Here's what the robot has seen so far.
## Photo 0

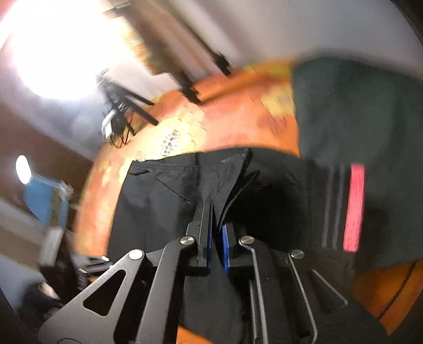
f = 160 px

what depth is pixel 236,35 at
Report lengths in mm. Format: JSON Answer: {"result_mm": 216}
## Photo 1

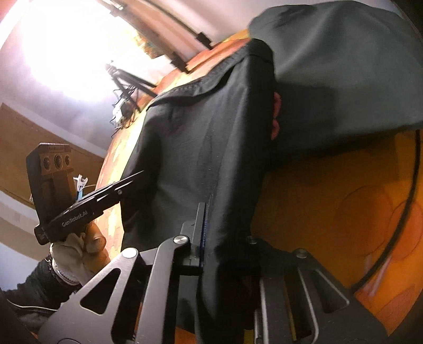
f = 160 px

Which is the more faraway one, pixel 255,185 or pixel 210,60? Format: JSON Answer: {"result": "pixel 210,60"}
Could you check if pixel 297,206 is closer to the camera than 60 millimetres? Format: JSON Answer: {"result": false}
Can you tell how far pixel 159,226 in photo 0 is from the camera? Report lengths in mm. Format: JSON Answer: {"result_mm": 211}
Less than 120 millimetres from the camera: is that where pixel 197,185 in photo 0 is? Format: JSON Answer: {"result": false}
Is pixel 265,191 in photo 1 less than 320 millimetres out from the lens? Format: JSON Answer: {"result": true}
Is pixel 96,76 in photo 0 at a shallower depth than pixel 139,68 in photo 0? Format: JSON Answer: {"result": true}
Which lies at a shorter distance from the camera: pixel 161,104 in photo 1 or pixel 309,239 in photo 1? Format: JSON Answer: {"result": "pixel 309,239 in photo 1"}
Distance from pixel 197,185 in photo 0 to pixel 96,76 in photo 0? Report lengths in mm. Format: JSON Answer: {"result_mm": 330}
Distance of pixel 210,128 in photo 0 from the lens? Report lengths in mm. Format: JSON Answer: {"result_mm": 268}
